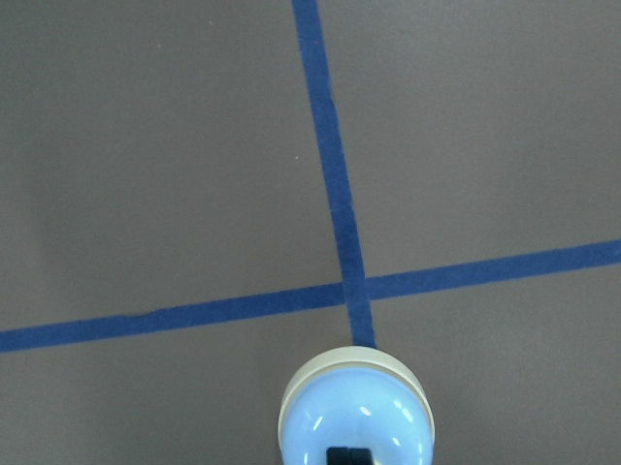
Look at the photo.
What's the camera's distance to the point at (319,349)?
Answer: 19.6 cm
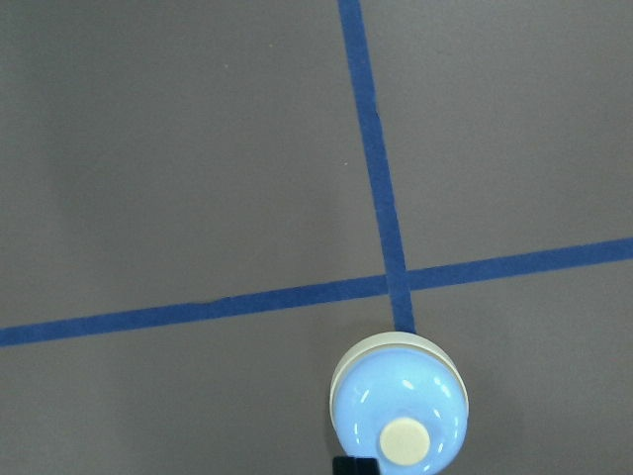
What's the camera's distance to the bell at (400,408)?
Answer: 19.0 cm
